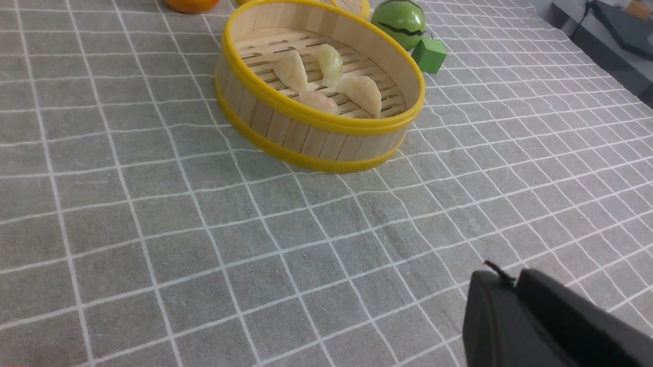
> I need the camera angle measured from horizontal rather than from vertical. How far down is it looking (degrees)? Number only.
44
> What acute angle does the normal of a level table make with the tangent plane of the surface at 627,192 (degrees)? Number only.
90
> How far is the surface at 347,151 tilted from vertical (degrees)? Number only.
1
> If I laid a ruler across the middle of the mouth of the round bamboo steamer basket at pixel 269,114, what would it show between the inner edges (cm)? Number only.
20.1
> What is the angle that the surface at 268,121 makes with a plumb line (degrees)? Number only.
0
